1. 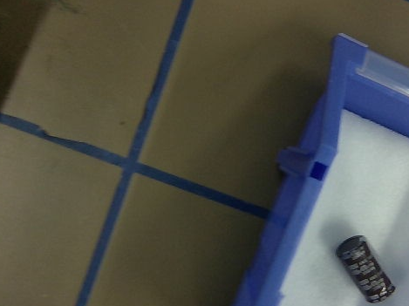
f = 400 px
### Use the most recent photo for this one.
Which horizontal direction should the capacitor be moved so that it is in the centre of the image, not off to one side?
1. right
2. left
2.

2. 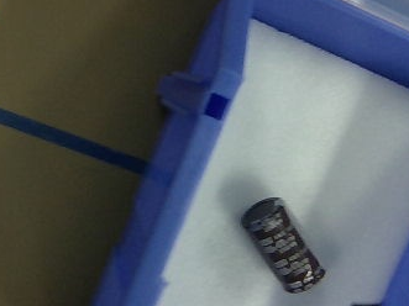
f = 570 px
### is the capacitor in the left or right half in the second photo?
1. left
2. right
2.

